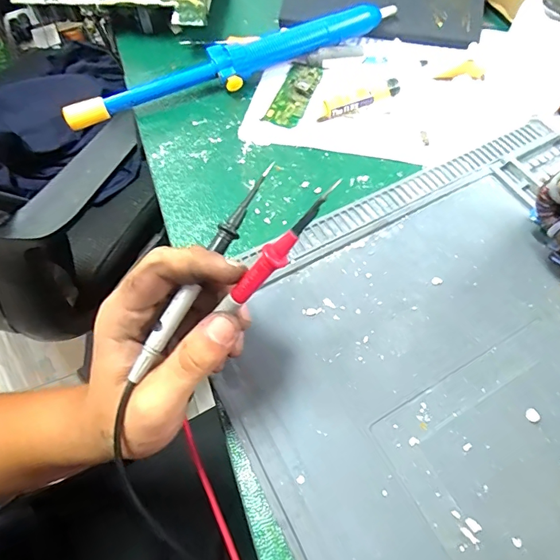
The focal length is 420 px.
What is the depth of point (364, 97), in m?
0.368
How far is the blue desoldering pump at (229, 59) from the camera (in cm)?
38.8
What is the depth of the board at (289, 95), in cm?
38.9
